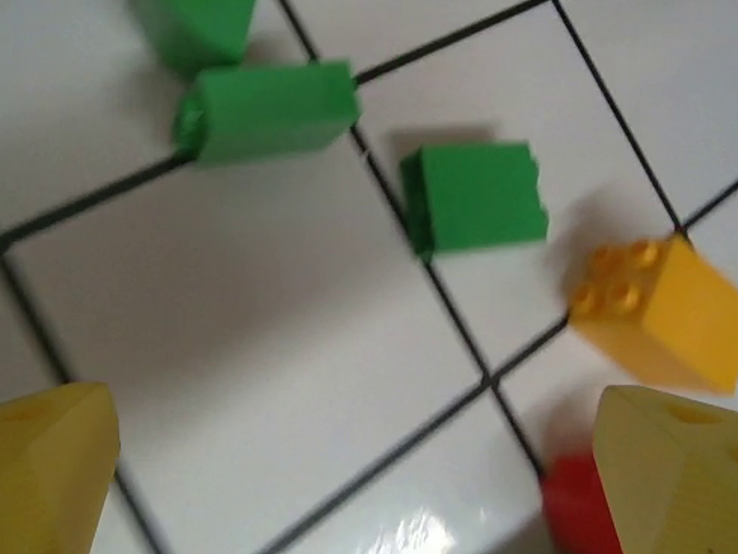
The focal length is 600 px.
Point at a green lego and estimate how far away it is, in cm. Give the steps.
Position in the image: (468, 192)
Endpoints: (406, 206), (536, 184)
Size in pixels = sqrt((536 - 406)^2 + (206 - 184)^2) = 132 px
Real size ≈ 4.0 cm
Depth = focal length * real size / size in pixels = 600 * 4.0 / 132 = 18.2 cm
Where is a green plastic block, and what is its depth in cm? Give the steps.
Position in the image: (245, 113)
Endpoints: (177, 118), (358, 107)
Size in pixels = sqrt((358 - 177)^2 + (118 - 107)^2) = 181 px
Real size ≈ 4.4 cm
Depth = focal length * real size / size in pixels = 600 * 4.4 / 181 = 14.6 cm
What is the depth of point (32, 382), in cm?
13.9
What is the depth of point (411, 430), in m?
0.169
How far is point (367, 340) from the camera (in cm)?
17.0
